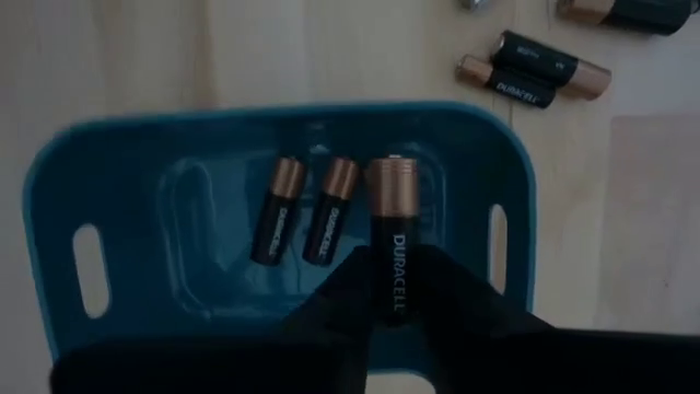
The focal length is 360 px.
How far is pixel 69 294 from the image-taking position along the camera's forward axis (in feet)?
0.39

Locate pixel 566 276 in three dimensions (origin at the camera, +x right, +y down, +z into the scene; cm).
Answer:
(10.7, 3.9, 17.7)

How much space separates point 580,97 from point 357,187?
0.11 m

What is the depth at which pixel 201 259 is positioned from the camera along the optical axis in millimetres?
170

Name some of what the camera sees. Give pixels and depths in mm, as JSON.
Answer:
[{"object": "blue tray", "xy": [131, 164], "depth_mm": 138}, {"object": "black-and-copper battery", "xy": [392, 245], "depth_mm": 94}]

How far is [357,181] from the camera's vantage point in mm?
153

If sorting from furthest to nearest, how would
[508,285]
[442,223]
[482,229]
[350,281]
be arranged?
[442,223] > [482,229] > [508,285] > [350,281]

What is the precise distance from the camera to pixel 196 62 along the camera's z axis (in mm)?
159

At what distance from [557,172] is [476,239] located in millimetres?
57

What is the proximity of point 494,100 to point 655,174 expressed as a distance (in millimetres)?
87

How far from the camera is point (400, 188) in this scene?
94mm

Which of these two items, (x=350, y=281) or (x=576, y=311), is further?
(x=576, y=311)

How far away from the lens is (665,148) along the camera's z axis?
16.7cm

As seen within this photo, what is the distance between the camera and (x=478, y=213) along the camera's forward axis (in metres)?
0.15

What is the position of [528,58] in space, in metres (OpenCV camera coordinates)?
(0.074, -0.059, 0.148)

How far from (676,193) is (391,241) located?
0.17m

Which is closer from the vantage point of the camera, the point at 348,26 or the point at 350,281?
the point at 350,281

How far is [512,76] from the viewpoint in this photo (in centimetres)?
15.3
